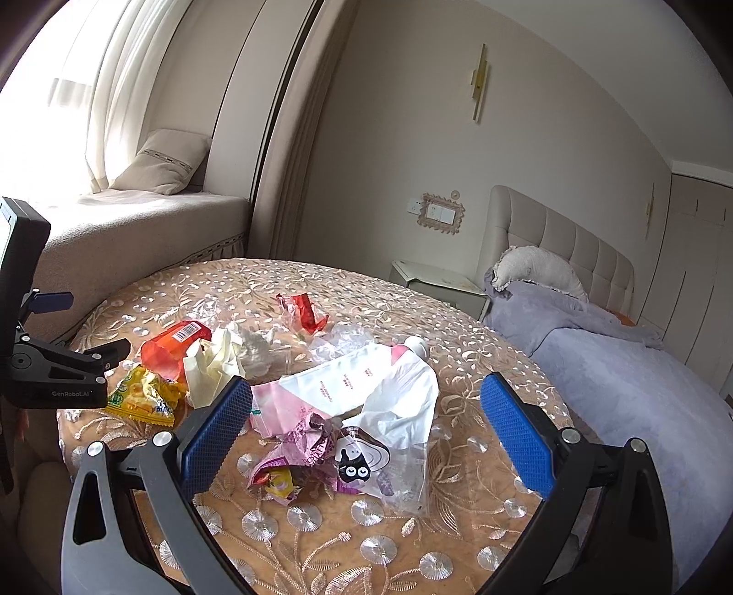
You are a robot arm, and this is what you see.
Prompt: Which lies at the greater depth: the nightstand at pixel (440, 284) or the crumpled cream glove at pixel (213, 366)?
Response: nightstand

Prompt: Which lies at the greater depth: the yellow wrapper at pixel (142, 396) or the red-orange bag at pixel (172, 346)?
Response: red-orange bag

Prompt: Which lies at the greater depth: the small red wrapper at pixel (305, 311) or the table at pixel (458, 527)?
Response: small red wrapper

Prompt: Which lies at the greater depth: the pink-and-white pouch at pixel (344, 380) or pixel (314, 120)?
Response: pixel (314, 120)

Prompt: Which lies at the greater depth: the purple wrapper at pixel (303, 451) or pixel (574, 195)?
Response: pixel (574, 195)

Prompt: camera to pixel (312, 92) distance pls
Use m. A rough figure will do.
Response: 0.88

